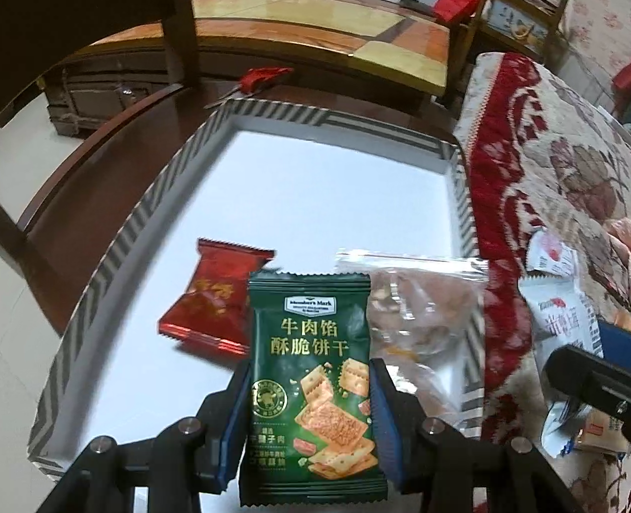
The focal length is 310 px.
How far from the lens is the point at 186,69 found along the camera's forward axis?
0.342 metres

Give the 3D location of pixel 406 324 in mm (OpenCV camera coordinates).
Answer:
(48, 35, 156)

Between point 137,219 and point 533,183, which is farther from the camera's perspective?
point 533,183

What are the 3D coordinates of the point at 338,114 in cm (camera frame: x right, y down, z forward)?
(2.1, -13.2, 26.3)

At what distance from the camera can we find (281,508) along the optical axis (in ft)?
0.392

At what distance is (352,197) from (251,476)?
21.3 cm

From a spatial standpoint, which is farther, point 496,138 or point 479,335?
point 496,138

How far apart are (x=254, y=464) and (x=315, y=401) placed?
0.032 m

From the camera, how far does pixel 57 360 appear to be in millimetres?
115

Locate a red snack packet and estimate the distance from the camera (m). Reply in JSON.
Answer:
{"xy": [209, 304], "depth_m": 0.152}

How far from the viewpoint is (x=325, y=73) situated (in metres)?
0.491

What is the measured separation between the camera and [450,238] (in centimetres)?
23.4

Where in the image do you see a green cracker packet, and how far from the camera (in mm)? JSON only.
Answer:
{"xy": [312, 384], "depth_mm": 105}

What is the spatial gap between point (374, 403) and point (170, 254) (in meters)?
0.169

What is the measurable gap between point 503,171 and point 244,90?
13.62 inches

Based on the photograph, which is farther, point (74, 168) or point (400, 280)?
point (74, 168)

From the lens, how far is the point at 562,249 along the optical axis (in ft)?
0.804

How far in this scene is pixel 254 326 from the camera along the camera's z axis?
11.7 cm

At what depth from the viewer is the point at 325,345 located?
11.4 cm
